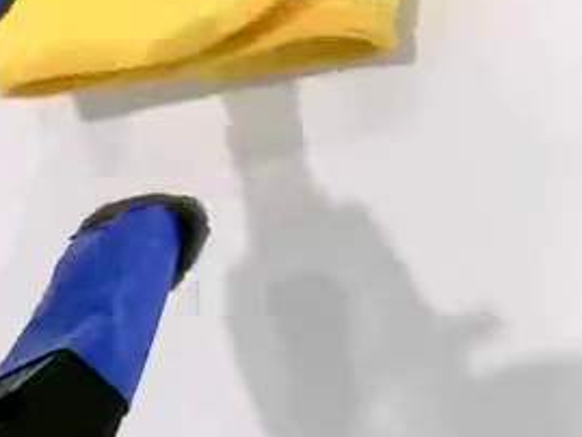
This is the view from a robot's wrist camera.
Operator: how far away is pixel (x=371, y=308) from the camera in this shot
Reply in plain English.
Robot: From where the picture was taken, pixel (x=371, y=308) is about 19.1 centimeters away.
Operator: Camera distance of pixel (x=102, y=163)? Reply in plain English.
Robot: From where the picture was taken, pixel (x=102, y=163) is about 20.2 centimeters away.
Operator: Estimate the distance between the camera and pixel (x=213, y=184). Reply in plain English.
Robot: In camera coordinates, pixel (x=213, y=184) has a depth of 19.4 centimeters.
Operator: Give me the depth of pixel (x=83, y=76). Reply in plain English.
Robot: The picture puts pixel (x=83, y=76) at a depth of 18.3 centimeters.
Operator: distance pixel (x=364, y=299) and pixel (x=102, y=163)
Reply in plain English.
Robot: The segment joining pixel (x=364, y=299) and pixel (x=102, y=163) has a length of 6.1 centimeters.
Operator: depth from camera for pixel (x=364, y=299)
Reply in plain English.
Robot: The estimated depth of pixel (x=364, y=299) from the camera is 19.1 centimeters.
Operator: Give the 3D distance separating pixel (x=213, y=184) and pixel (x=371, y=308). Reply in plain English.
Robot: Taking depth into account, pixel (x=213, y=184) and pixel (x=371, y=308) are 3.9 centimeters apart.
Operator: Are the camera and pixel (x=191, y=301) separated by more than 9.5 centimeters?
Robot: Yes.
